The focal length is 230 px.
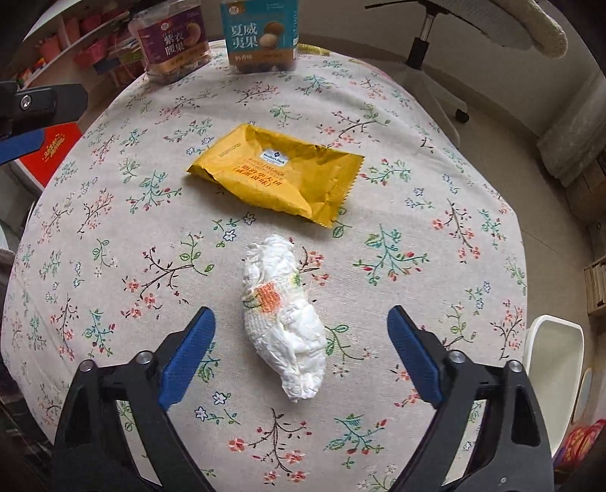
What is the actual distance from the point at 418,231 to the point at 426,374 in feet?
0.405

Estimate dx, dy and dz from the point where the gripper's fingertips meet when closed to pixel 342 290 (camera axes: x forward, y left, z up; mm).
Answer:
(17, -24, 9)

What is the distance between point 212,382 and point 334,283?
101 millimetres

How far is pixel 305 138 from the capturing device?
7.87 inches

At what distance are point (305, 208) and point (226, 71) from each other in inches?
10.60

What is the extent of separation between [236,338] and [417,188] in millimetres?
186

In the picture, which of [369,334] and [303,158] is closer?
[369,334]

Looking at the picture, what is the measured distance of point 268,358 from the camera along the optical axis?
0.343 feet

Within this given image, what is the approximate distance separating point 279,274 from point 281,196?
60mm

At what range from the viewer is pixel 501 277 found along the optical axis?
0.503 ft

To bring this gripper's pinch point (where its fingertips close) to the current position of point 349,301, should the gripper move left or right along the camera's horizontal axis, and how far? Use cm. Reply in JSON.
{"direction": "right", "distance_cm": 2.8}

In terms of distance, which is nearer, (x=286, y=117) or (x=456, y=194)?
(x=456, y=194)

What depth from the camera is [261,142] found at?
7.17 inches

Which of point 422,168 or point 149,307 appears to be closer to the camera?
point 149,307

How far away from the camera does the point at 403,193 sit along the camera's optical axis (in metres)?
0.180

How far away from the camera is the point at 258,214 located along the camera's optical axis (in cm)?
16.5

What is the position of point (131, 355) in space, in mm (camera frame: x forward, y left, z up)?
(117, 121, -76)

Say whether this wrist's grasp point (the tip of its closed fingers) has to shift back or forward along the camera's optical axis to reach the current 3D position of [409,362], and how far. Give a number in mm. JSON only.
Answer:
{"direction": "back", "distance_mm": 47}

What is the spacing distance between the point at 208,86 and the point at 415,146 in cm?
26.2

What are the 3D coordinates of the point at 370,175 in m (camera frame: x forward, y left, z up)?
(0.185, -0.057, 0.060)

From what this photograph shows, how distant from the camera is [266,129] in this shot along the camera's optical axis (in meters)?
0.186

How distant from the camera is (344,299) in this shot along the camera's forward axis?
14.4 centimetres

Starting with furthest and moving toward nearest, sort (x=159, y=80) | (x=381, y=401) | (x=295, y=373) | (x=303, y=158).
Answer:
(x=159, y=80) > (x=303, y=158) > (x=381, y=401) > (x=295, y=373)

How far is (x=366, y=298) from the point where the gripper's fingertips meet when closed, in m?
0.043

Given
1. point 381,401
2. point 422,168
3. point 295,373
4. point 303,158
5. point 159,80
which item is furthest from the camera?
point 159,80

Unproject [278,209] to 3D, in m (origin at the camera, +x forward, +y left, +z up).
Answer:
(0.156, 0.017, 0.025)

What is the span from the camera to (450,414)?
0.142ft
